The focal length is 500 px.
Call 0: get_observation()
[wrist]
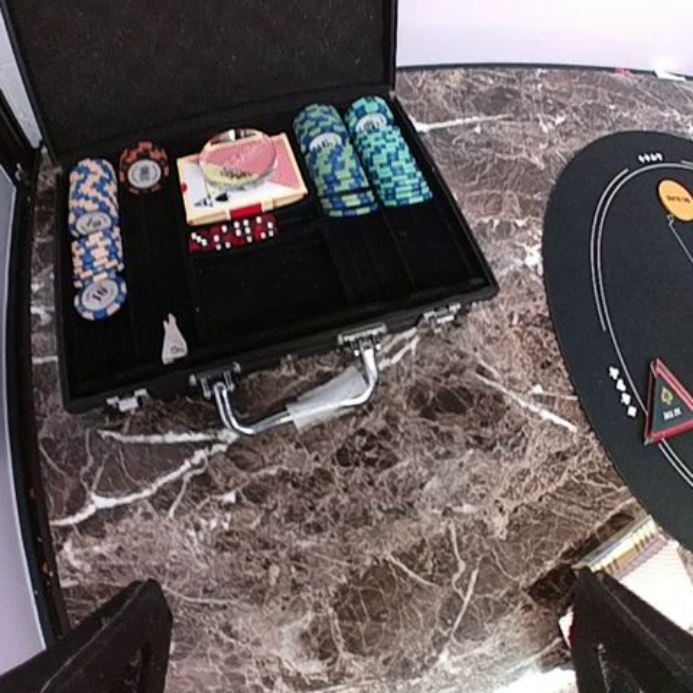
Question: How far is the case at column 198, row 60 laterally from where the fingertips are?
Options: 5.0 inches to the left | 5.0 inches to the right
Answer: 5.0 inches to the left

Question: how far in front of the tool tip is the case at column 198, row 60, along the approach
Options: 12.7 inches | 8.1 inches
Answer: 12.7 inches

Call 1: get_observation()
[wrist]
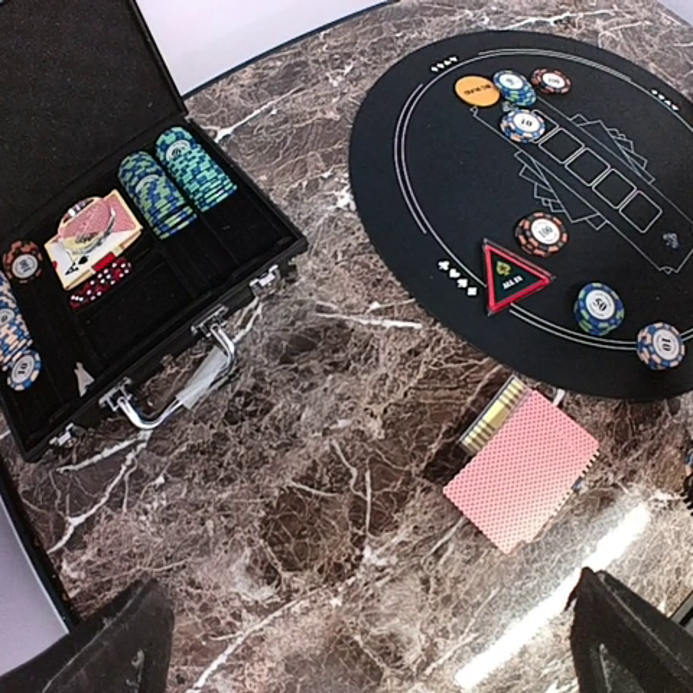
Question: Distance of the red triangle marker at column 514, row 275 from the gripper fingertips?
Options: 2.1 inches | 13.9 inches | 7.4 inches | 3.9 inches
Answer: 13.9 inches

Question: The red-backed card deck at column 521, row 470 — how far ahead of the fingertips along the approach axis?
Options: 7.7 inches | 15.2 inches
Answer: 7.7 inches

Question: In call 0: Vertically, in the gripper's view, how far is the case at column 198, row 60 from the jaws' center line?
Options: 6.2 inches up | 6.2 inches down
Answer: 6.2 inches up

